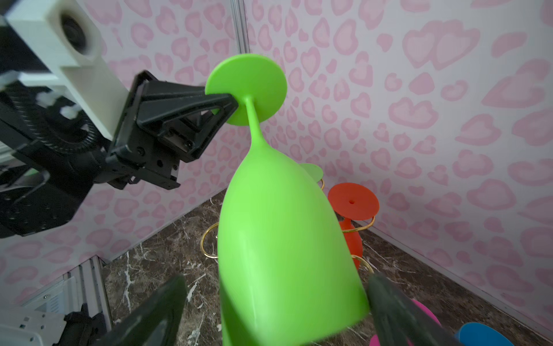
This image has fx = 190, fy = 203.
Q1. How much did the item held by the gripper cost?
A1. The photo doesn't show what the item cost, so I can't tell.

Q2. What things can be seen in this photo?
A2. Gripper, colourful stemmed cups, gold wire rack, dark speckled countertop, heart-patterned wall

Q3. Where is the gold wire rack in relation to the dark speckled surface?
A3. On top of it

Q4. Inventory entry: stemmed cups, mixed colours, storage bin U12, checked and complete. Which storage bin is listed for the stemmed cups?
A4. The stemmed cups are listed in storage bin U12.

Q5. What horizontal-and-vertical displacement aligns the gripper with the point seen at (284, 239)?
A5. Right 0.5 cm; up 2.4 cm

